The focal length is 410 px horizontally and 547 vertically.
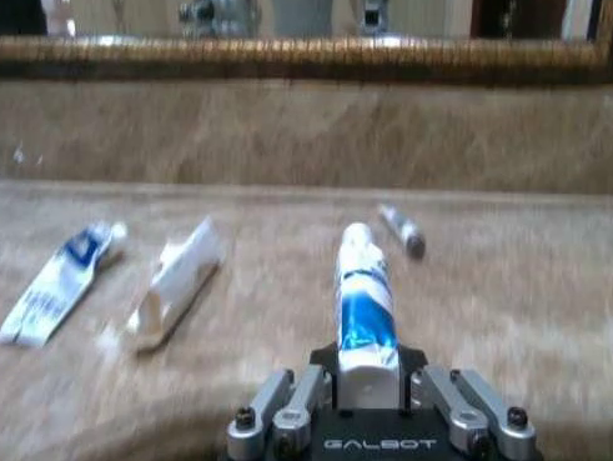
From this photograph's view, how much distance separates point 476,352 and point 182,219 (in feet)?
1.374

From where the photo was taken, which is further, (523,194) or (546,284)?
(523,194)

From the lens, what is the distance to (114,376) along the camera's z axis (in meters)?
0.357

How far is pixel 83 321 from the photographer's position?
0.419 meters

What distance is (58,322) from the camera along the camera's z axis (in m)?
0.408

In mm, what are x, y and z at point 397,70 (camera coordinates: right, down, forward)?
(136, -177, 595)

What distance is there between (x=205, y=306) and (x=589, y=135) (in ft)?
1.887

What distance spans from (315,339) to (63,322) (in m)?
0.247

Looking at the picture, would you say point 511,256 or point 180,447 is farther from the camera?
point 511,256

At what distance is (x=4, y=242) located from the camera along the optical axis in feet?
1.846

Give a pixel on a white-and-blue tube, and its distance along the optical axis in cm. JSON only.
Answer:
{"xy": [363, 300], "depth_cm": 21.8}

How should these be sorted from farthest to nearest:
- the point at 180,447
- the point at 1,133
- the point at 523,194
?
the point at 1,133, the point at 523,194, the point at 180,447

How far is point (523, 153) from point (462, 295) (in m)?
0.279

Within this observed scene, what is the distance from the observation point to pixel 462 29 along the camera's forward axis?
170.9 cm

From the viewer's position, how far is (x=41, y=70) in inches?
26.71

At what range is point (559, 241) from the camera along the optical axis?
19.75 inches

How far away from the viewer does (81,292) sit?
44.5cm

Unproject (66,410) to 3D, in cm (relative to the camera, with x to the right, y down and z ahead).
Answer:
(-18.1, 10.3, 32.7)
